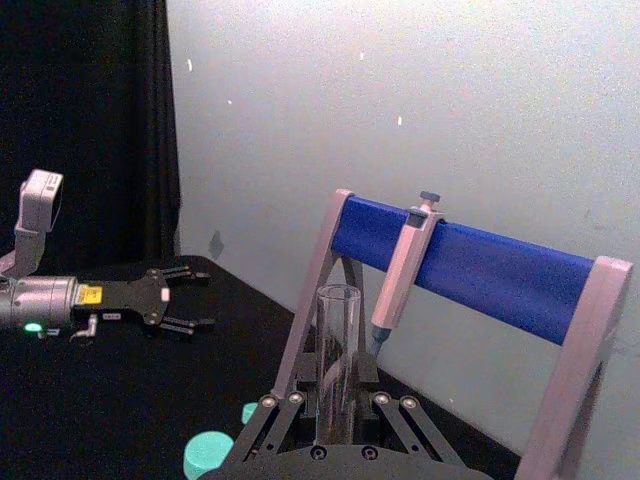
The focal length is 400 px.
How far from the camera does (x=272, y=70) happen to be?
70.4 cm

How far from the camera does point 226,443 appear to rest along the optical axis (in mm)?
274

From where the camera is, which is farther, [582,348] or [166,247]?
[166,247]

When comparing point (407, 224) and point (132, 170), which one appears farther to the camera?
point (132, 170)

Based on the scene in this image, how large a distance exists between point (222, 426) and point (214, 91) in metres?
0.681

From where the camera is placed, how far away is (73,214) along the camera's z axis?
36.08 inches

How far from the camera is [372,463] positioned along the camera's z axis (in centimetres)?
9.7

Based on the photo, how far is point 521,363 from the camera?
445 mm

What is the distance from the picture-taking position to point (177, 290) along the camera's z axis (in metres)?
0.795

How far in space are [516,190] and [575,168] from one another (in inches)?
2.34

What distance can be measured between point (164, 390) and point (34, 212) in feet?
0.915

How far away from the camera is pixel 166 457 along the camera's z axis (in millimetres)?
404

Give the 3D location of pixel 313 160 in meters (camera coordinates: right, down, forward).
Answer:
(-0.007, -0.133, 0.658)

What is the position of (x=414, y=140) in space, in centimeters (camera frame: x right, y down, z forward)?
(12.6, -13.0, 51.3)

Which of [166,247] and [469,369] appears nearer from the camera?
[469,369]

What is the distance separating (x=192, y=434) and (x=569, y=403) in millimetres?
372

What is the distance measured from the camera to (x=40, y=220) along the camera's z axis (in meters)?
0.339
